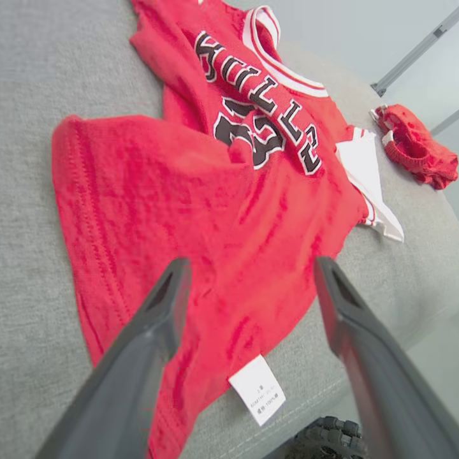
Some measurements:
> For a two-finger grasp, how wide is the white label at (257, 389)?
That'd be about 2.4 centimeters.
> How far does the white label at (257, 389) lie from the point of view of this shot?
Maybe 18.0 centimeters.
